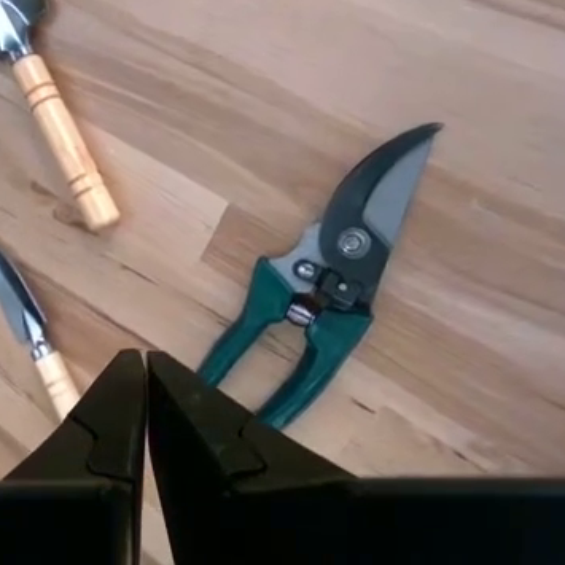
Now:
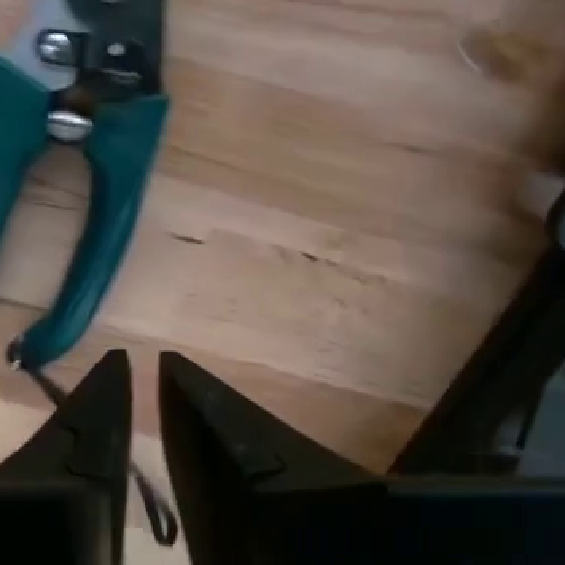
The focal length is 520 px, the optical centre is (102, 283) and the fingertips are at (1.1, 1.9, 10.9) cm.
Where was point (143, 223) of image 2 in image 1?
[333, 384]
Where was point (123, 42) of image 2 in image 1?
[348, 283]
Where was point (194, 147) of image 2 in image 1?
[384, 349]
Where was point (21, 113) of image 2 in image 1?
[273, 298]
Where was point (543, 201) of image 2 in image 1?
out of view
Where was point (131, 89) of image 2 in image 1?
[347, 307]
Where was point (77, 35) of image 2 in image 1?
[321, 268]
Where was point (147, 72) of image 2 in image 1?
[360, 302]
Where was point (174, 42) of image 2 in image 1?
[389, 284]
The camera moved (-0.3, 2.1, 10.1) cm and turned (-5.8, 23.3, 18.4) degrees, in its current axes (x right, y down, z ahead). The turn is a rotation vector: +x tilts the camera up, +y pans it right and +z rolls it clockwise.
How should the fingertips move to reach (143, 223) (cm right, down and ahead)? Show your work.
Match in image 1: (333, 384)
Lens distortion: small
Corrected for the turn = (333, 384) rotated by (5.8, -23.3, -18.4) degrees = (120, 286)
Disparity in y = 286 - 223 = 63 px
Pixels from centre = 286 - 283 = 3 px
Depth = (focal length · move down - pixels from centre · move ahead) / disparity = (520 · 2.1 - 3 · 10.1) / 63 = (1092 - 30.3) / 63 = 1061.7 / 63 = 16.9 cm
Right of the camera = (x - centre x) · depth / focal length = (143 - 102) · 16.9 / 520 = 1.3 cm
Down from the camera = (y - centre y) · depth / focal length = (223 - 283) · 16.9 / 520 = -1.9 cm
Offset = (right, down, depth) - fingertips = (1.3, -1.9, 16.9) - (1.1, 1.9, 10.9) = (0.2, -3.8, 6.0) cm
Between the fingers? no
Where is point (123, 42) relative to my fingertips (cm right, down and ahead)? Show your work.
Match in image 1: (348, 283)
Lens distortion: small
Corrected for the turn = (348, 283) rotated by (5.8, -23.3, -18.4) degrees = (105, 194)
Disparity in y = 194 - 42 = 152 px
Pixels from centre = 194 - 283 = -89 px
Depth = (focal length · move down - pixels from centre · move ahead) / disparity = (520 · 2.1 - (-89) · 10.1) / 152 = (1092 - (-898.9)) / 152 = 1990.9 / 152 = 13.1 cm
Right of the camera = (x - centre x) · depth / focal length = (123 - 102) · 13.1 / 520 = 0.5 cm
Down from the camera = (y - centre y) · depth / focal length = (42 - 283) · 13.1 / 520 = -6.1 cm
Offset = (right, down, depth) - fingertips = (0.5, -6.1, 13.1) - (1.1, 1.9, 10.9) = (-0.6, -8.0, 2.2) cm
Between the fingers? no
